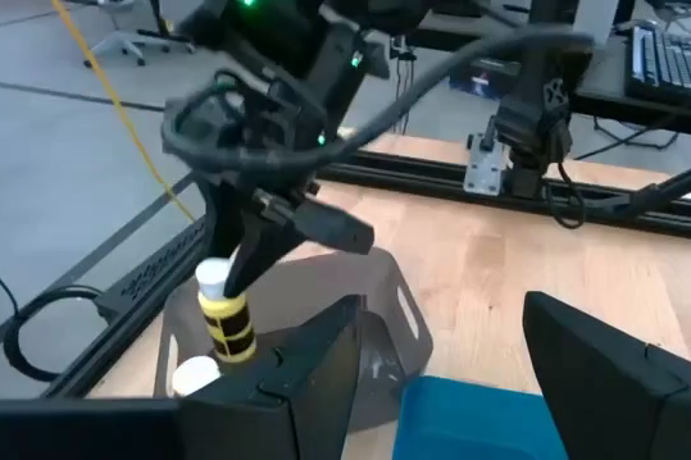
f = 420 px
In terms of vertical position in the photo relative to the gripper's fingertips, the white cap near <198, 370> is further down.
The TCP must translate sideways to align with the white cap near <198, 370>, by 14.1 centimeters to the left.
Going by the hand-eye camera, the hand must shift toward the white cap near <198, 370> down.
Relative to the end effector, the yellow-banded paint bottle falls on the left.
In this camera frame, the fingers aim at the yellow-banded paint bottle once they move down.
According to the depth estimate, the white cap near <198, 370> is 26.3 centimeters from the camera.
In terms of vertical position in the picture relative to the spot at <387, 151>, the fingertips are further down.
